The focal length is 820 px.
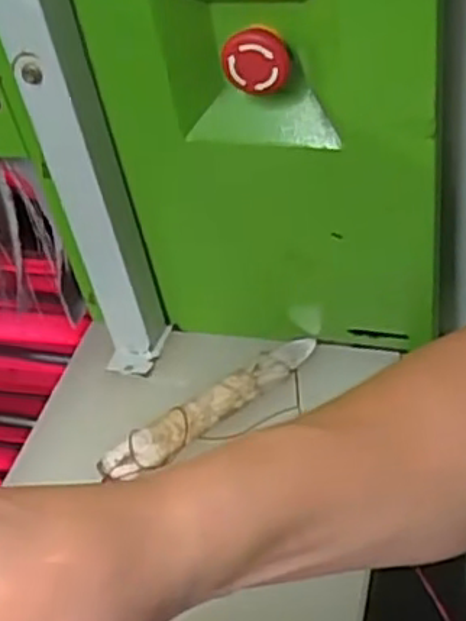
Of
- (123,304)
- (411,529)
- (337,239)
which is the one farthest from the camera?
(123,304)

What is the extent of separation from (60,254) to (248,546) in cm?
36.7

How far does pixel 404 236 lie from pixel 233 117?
5.02 inches

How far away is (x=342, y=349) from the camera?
574mm

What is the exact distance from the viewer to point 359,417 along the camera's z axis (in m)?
0.322

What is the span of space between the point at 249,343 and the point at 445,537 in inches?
10.40

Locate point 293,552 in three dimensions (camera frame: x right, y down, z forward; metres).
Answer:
(0.022, 0.085, 0.296)

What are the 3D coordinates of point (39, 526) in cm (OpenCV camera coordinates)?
(-5.5, 6.1, 24.3)

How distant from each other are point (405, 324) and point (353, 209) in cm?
10.5

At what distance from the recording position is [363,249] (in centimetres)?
50.7

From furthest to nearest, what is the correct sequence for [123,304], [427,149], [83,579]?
[123,304], [427,149], [83,579]

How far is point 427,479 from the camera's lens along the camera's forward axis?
32.8 centimetres

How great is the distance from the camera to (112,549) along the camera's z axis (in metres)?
0.244

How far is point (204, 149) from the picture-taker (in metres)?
0.488

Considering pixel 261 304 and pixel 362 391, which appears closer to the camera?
pixel 362 391

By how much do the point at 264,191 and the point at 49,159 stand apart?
0.131m

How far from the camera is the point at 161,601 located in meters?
0.251

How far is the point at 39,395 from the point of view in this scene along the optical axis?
0.910 m

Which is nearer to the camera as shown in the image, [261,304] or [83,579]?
[83,579]

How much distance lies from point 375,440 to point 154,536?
0.103 metres

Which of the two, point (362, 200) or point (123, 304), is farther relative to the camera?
point (123, 304)

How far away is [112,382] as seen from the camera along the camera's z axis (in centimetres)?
58.7

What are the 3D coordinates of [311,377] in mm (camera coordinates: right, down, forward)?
(55, 46, 570)
